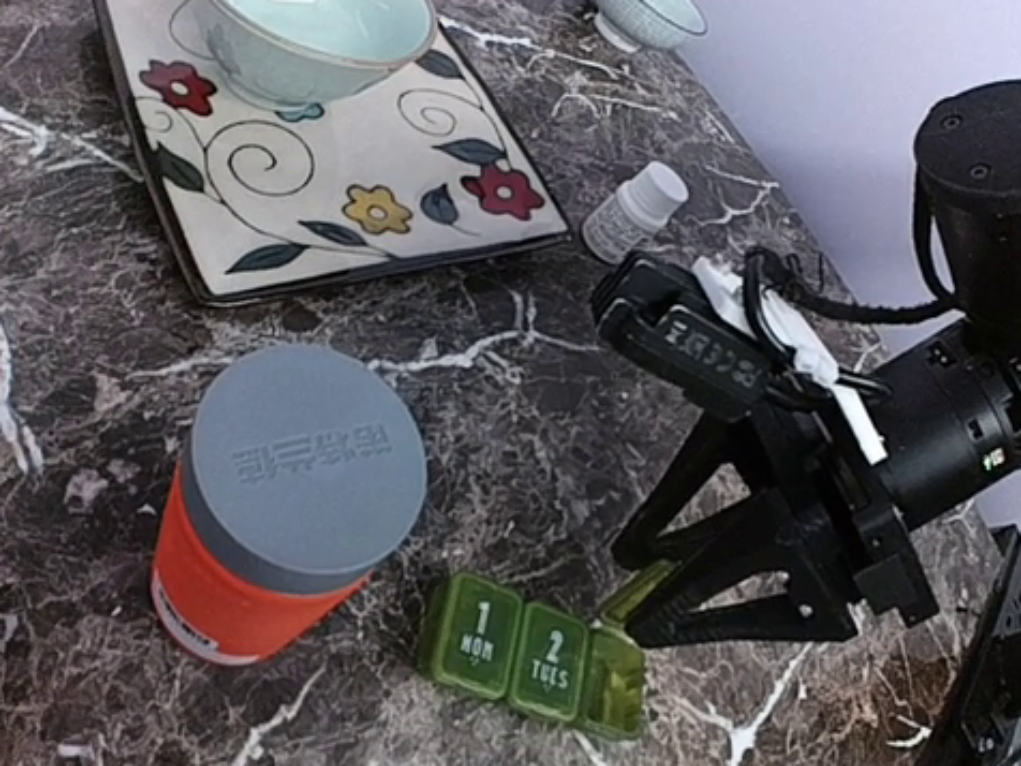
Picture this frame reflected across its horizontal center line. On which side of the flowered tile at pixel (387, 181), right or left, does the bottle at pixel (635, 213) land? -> Right.
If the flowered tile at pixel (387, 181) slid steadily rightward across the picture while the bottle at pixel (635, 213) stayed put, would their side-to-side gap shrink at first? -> Yes.
